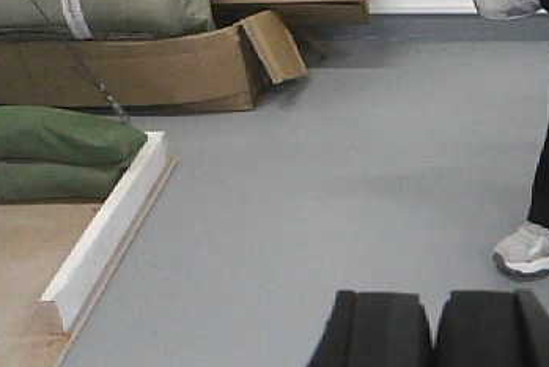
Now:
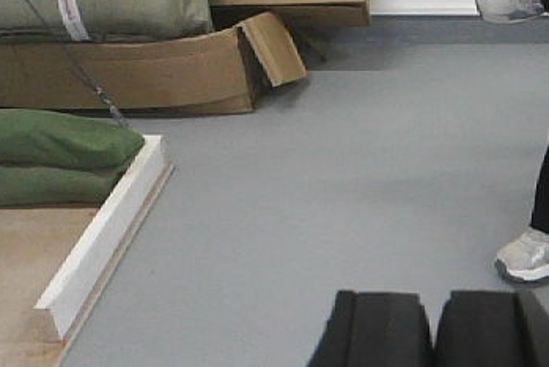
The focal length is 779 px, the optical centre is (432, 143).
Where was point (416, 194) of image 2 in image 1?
[415, 189]
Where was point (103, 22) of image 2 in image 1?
[105, 20]
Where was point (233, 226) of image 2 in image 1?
[234, 221]
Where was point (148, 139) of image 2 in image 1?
[150, 136]
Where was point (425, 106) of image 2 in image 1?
[424, 103]
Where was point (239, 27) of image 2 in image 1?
[240, 25]
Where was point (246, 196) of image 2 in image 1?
[247, 191]
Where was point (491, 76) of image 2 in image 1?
[490, 73]
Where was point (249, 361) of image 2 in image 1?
[250, 352]
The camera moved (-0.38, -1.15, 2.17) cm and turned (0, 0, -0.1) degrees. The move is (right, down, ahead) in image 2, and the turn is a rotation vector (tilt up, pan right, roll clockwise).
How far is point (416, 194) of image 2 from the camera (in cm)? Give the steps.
Same point in image 1: (415, 189)
Lens distortion: small
Without the rotation = (415, 189) rotated by (0, 0, 0.1) degrees = (415, 189)
Parallax in y = 189 - 194 = -5 px, too small to triangulate
Depth by eye ≈ 187.2 cm
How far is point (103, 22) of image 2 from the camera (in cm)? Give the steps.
Same point in image 1: (105, 20)
Lens distortion: small
Without the rotation = (105, 20) rotated by (0, 0, 0.1) degrees = (105, 19)
Parallax in y = 19 - 22 = -3 px, too small to triangulate
Depth by eye ≈ 205.6 cm
